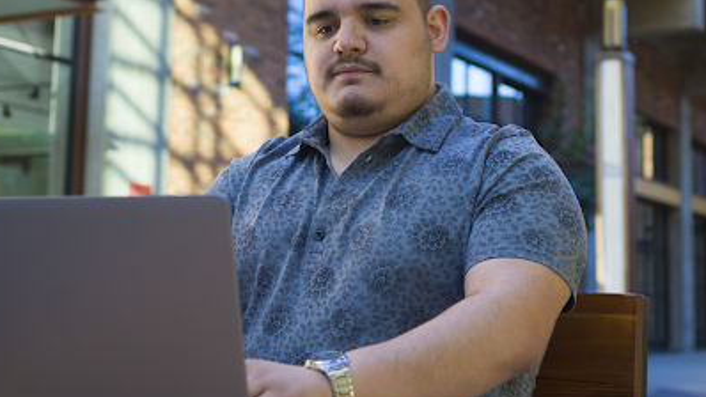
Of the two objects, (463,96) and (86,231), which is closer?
(86,231)

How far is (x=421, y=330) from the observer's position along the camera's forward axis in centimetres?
154

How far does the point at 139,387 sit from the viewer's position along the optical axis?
123 cm

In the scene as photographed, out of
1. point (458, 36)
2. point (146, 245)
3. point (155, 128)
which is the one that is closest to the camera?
point (146, 245)

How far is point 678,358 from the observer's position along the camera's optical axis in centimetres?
1666

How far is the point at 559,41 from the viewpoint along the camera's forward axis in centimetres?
1437

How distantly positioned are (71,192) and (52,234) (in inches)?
271

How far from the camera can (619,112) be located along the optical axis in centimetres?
591

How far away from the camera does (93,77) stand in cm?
798

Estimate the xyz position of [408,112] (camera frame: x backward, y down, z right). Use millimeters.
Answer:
(-2147, -175, 113)

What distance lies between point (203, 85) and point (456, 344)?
7.20 metres

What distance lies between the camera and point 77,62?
794cm

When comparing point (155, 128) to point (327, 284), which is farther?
point (155, 128)

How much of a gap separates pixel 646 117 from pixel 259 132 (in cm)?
1047

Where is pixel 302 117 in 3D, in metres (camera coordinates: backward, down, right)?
(-9.59, -0.74, -0.46)

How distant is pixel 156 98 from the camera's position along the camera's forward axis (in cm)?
813

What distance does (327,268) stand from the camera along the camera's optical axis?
6.47ft

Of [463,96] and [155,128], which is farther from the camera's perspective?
[463,96]

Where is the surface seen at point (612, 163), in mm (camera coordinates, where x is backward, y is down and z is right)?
(-5843, -191, 1429)

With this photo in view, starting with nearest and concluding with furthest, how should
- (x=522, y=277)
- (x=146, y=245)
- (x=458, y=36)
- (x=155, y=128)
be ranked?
(x=146, y=245), (x=522, y=277), (x=155, y=128), (x=458, y=36)

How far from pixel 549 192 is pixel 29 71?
21.5 feet

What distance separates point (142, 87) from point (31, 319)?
694 centimetres

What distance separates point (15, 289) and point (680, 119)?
62.7ft
